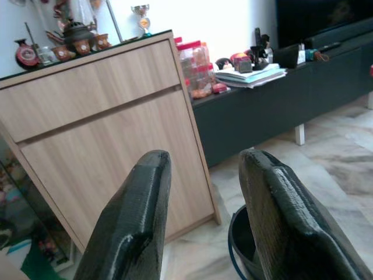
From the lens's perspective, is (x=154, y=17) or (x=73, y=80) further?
(x=154, y=17)

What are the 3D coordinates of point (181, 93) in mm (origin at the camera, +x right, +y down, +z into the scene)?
(-18, -179, 882)

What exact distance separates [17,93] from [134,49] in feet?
1.220

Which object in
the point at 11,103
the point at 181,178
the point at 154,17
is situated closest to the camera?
the point at 11,103

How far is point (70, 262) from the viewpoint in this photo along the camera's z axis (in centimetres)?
114.9

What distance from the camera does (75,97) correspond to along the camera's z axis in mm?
758

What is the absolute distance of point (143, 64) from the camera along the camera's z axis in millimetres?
801

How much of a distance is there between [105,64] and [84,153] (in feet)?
1.027

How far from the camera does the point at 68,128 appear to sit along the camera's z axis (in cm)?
78.5

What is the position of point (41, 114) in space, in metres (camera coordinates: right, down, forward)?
(-0.453, -0.086, 0.738)

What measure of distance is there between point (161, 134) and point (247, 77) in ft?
1.673

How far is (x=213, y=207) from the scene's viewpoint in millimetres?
1128

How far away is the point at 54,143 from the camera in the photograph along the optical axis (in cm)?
78.2

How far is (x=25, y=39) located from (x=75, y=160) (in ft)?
2.056

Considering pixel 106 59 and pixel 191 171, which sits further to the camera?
pixel 191 171

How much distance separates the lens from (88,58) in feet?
2.419

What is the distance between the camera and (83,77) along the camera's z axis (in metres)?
0.747
